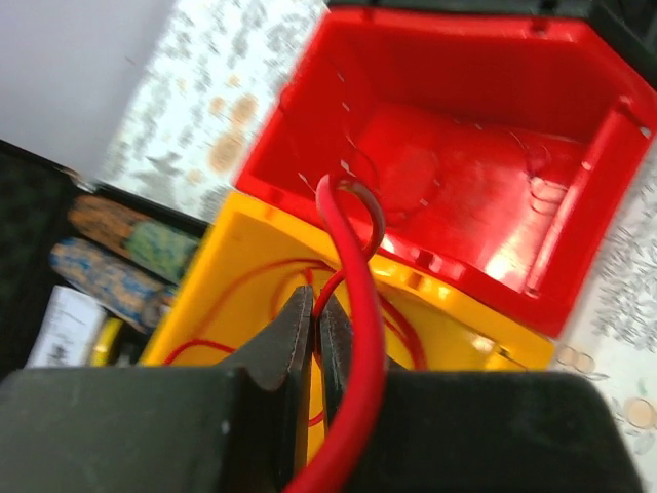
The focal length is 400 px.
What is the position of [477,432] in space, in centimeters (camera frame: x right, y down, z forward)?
(1.2, 1.4, 3.1)

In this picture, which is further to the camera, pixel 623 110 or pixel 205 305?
pixel 205 305

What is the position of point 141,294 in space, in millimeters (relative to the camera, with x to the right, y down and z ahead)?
(-133, 33, 298)

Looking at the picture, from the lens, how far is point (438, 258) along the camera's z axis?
0.544ft

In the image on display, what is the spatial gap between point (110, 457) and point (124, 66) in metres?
0.53

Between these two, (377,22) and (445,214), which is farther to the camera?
(445,214)

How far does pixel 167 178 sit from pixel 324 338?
339 mm

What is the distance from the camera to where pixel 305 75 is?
23.2 cm

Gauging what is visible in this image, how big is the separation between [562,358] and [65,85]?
49.9 centimetres

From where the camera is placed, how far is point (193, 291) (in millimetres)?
228

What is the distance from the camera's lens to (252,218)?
0.734ft

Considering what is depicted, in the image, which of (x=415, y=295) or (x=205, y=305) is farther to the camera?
(x=205, y=305)

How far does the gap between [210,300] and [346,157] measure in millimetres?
136

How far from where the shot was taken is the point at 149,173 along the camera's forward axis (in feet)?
1.33

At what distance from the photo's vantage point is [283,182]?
244 millimetres

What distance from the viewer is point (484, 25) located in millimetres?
183

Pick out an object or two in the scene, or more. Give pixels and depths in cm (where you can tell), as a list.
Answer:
- red wire (361,308)
- yellow bin (236,269): 24.2 cm

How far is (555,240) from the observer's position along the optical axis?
17.7 centimetres
